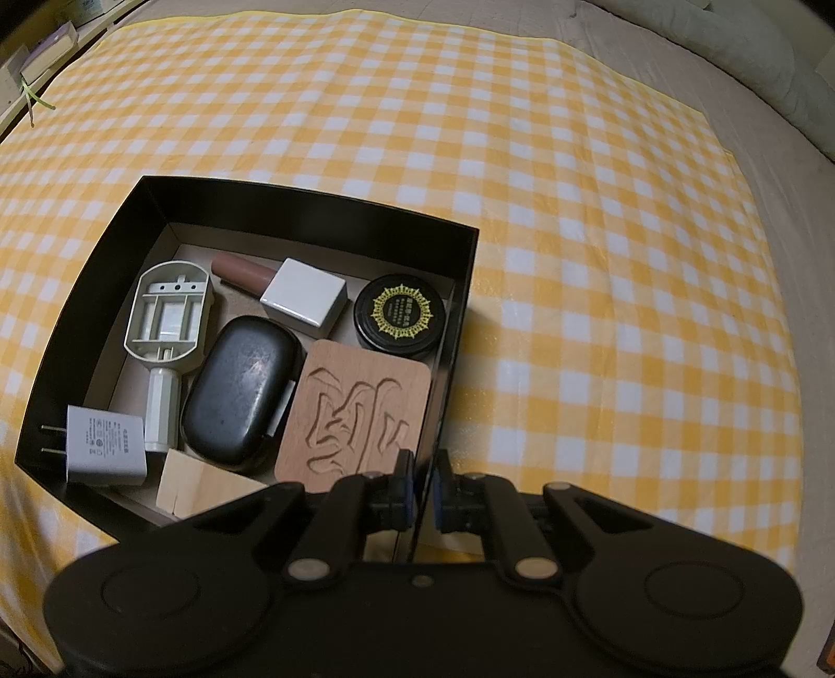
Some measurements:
Of the carved wooden block at (358, 408) and the yellow checked cloth at (624, 363), the lower depth value goes to the carved wooden block.
The real-world width of the gold emblem at (401, 290) is close to 31 mm.
The estimated depth of the gold emblem at (401, 290) from the camera is 211 mm.
